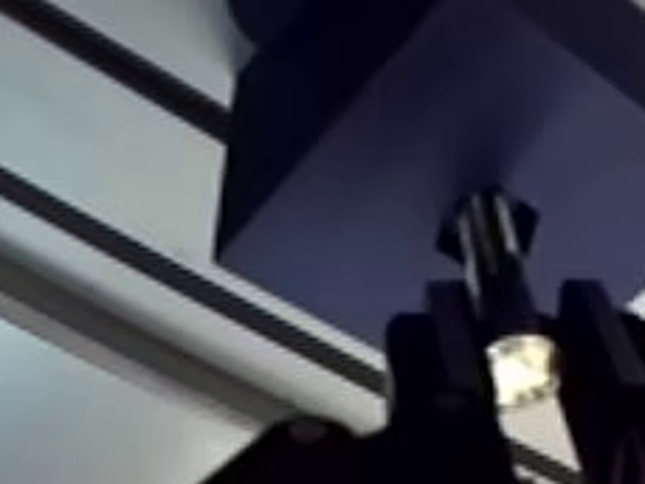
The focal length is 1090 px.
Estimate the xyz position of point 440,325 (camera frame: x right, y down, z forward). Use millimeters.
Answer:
(18, 12, 161)

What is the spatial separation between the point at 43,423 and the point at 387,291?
0.509 ft

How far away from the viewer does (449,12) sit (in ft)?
0.57

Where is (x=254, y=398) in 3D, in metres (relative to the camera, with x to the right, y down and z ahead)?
(-0.021, 0.048, 0.329)

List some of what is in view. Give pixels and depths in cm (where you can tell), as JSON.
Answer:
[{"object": "bolt", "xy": [511, 353]}, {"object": "block", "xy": [460, 102], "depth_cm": 18.5}]

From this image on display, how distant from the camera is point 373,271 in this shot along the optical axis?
0.683ft

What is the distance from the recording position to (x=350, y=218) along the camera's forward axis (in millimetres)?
200

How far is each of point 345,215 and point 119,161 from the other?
97 mm

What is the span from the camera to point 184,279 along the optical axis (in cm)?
30.6

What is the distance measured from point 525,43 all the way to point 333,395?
176mm

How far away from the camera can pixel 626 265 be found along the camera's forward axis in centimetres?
20.8

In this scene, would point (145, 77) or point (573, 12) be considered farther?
point (145, 77)

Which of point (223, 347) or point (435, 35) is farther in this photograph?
point (223, 347)

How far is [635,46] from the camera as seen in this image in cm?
21.1

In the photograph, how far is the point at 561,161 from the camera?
19.3 centimetres

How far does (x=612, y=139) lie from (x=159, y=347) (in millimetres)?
170

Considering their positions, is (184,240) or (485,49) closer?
(485,49)

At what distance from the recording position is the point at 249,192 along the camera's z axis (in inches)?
8.15
